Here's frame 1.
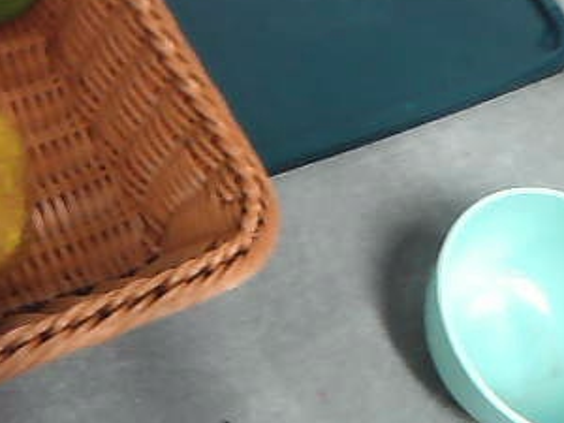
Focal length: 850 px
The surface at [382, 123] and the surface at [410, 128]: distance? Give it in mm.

19 mm

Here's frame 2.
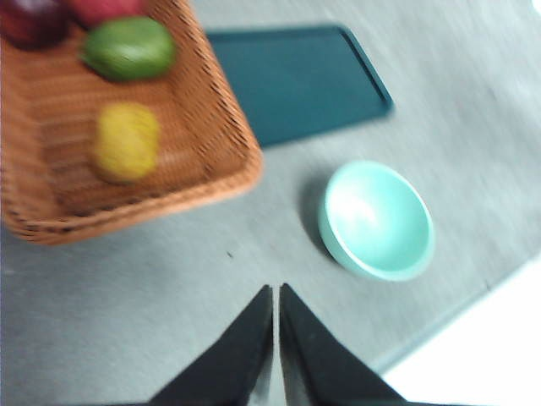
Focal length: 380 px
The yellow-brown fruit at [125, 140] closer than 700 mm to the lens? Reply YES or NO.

YES

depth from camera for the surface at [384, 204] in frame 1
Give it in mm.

421 mm

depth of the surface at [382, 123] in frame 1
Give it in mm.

438 mm

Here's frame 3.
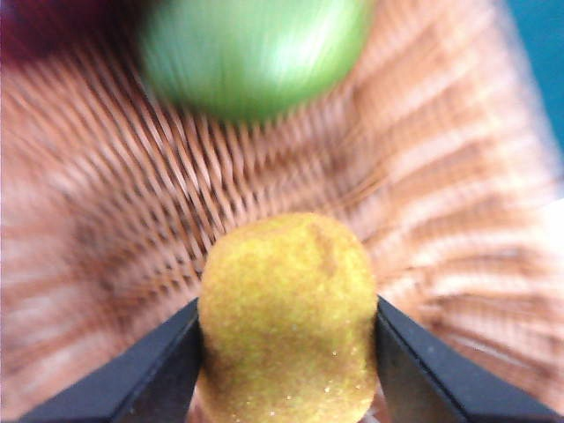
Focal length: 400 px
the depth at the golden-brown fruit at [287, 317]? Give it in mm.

100 mm

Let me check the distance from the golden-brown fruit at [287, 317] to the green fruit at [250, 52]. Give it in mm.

88 mm

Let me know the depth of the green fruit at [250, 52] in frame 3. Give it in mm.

134 mm

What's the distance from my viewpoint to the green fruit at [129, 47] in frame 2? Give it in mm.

338 mm

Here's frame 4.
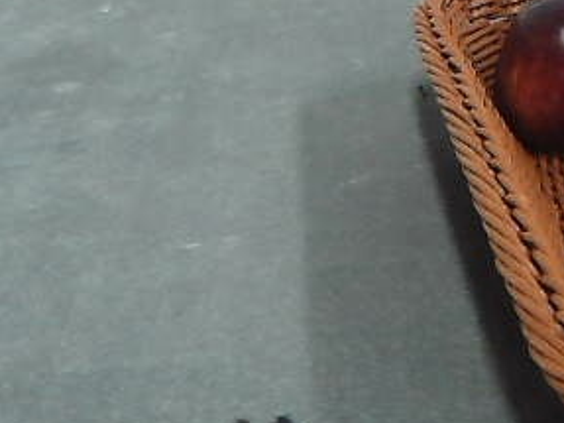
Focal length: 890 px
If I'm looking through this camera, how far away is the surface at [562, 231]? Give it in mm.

332 mm

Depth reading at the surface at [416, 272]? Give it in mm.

340 mm

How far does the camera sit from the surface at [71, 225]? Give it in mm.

398 mm

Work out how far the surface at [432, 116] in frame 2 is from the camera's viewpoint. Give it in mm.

557 mm

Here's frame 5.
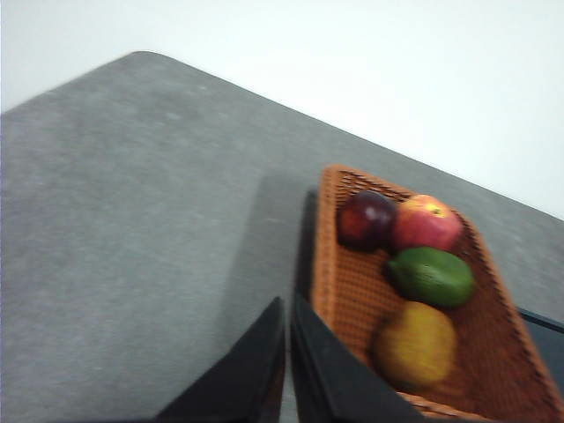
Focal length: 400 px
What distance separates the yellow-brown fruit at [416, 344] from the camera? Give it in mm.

294 mm

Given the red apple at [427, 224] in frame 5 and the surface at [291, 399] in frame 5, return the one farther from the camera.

the red apple at [427, 224] in frame 5

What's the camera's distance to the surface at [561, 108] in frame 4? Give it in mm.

357 mm

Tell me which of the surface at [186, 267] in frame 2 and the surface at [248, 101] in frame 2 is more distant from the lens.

the surface at [248, 101] in frame 2

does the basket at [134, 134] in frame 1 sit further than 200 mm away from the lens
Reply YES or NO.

YES

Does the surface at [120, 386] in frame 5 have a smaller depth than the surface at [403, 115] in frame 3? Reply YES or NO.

NO

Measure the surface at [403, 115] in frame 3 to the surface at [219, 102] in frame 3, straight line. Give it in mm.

72 mm

